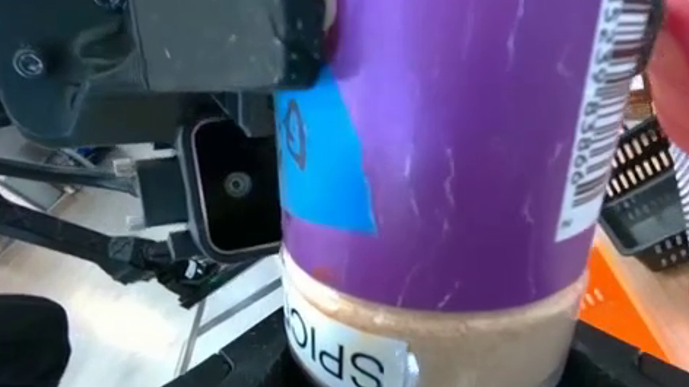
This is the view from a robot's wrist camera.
- If the jar at 456,156 is the target, which direction of camera turn would correct the aim, left or right?
- right
- To lose sight of the jar at 456,156 as quickly as possible by panning, which way should the camera go, right or left?
- left
